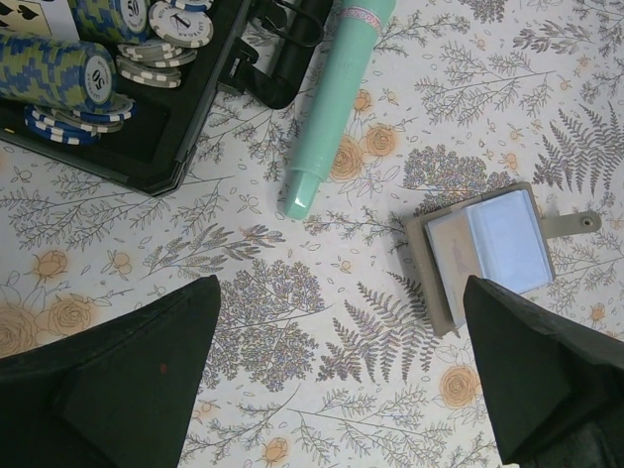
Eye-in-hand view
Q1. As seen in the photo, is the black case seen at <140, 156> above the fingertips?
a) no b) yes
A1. b

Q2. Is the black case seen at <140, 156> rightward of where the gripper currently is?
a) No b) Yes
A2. a

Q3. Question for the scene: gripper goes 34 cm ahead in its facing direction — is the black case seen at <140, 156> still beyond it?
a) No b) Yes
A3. a

